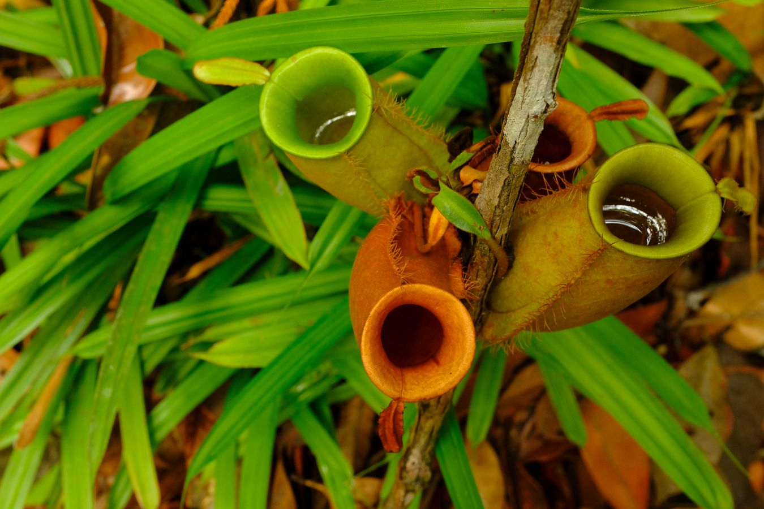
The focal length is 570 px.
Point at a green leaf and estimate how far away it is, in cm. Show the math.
Pixel: (143, 297)
Edges: (93, 458), (207, 153)
Size in the image = √((207 − 93)² + (458 − 153)²) = 326 px
True size ≈ 9.0 cm
Distance from the camera = focal length × true size / size in the image = 570 × 9.0 / 326 = 15.7 cm
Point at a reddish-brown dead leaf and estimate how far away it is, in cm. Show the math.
Pixel: (127, 57)
Edges: (126, 100), (128, 17)
Size in the image = √((128 − 126)² + (100 − 17)²) = 83 px
True size ≈ 2.5 cm
Distance from the camera = focal length × true size / size in the image = 570 × 2.5 / 83 = 17.2 cm
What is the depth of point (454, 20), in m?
0.113
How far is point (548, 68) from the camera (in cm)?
7.5
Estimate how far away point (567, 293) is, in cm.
9.6
